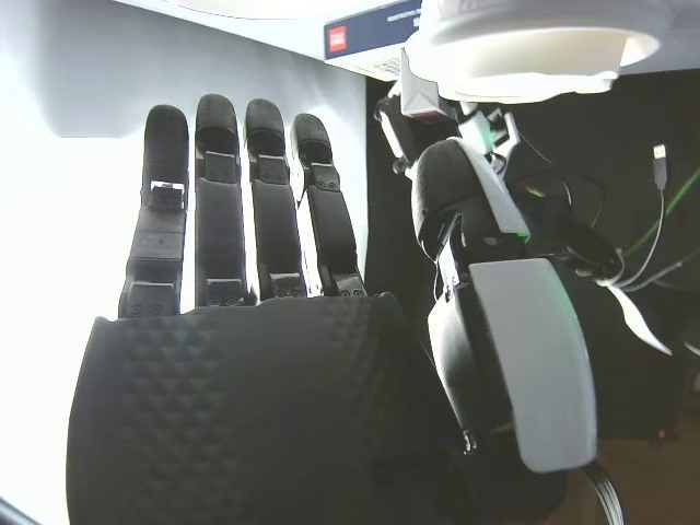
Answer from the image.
**quick q: the spot at (396, 62) under 20 cm from the cam? Return JSON.**
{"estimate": false}

